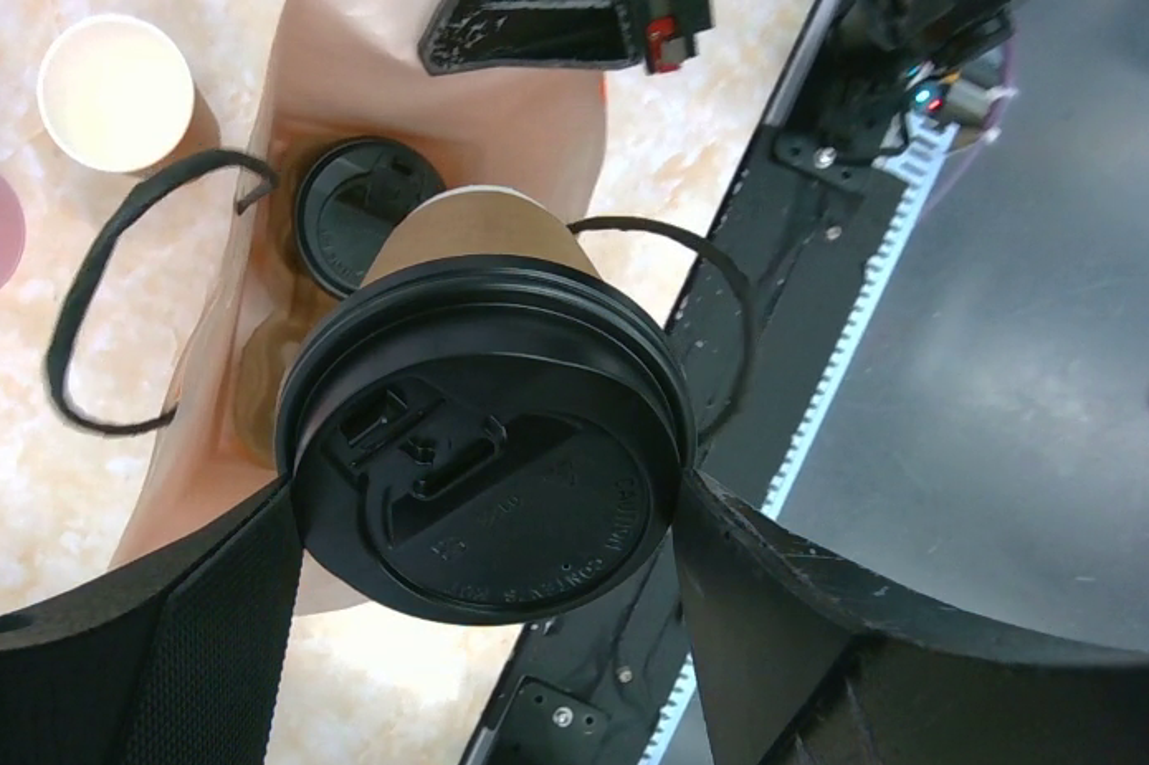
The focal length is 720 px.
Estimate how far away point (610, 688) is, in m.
0.52
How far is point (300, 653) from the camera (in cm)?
51.5
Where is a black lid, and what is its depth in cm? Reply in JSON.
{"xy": [369, 180], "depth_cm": 38.5}
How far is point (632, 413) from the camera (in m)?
0.13
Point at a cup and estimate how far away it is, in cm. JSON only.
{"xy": [126, 114], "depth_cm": 41.3}
